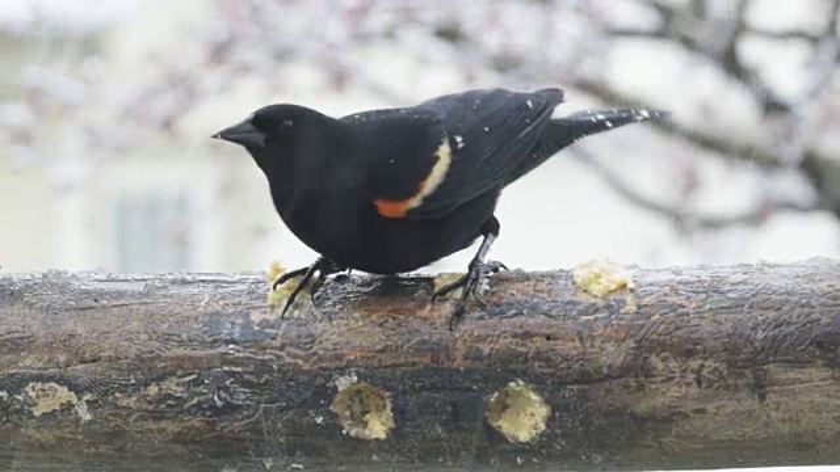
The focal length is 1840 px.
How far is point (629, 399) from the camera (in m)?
0.781
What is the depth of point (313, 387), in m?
0.805
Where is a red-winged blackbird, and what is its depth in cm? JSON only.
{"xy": [407, 176], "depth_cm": 85.2}
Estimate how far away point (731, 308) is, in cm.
79.3
